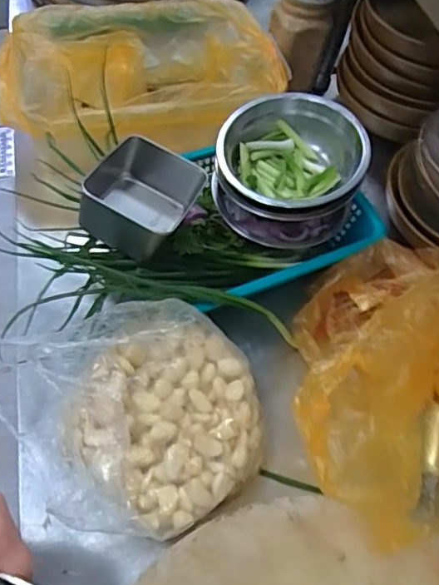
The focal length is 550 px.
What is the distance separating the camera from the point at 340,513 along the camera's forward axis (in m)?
0.51

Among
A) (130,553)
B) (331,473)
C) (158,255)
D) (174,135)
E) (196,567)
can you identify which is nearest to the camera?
(331,473)

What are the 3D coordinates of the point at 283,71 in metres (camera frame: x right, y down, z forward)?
(0.092, -0.321, 0.776)

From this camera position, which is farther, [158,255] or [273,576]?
[158,255]

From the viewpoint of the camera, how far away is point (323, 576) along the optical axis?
0.49 m

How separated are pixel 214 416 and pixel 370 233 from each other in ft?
1.00

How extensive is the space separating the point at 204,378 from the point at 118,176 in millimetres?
259

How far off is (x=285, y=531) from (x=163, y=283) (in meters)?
0.25

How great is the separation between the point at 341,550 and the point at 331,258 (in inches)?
11.69

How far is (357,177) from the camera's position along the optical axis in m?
0.62

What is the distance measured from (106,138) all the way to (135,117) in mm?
48

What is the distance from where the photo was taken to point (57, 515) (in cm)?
55.4

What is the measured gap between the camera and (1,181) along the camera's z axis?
1.75m

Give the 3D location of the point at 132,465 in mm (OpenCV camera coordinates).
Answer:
(-82, 156, 516)

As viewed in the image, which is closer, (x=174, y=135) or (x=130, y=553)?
(x=130, y=553)

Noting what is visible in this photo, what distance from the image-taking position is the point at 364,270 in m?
0.66

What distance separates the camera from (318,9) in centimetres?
78.0

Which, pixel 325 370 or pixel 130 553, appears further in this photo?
pixel 130 553

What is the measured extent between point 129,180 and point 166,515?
0.36 meters

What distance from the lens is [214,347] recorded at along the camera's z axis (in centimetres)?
57.8

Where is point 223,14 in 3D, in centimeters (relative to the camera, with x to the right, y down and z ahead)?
(0.5, -43.7, 82.4)

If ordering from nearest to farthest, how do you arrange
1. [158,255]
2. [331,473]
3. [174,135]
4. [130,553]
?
1. [331,473]
2. [130,553]
3. [158,255]
4. [174,135]

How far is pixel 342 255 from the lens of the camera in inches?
25.80
